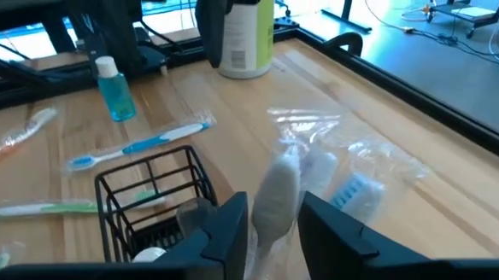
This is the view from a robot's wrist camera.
1. If the robot grabbed at the view's centre and missed the toothbrush @ column 82, row 162, on which side of the toothbrush @ column 82, row 162 did that attempt land, right or left?
Right.
2. Rejecting the object shown higher in the frame, which of the small blue bottle @ column 112, row 81 or the toothbrush @ column 82, row 162 would be chosen?
The toothbrush.
3. In OpenGL-style texture coordinates with v = 0 at the bottom of the image, which has the greater v, the toothbrush @ column 82, row 162 or the small blue bottle @ column 112, row 81?
The small blue bottle.
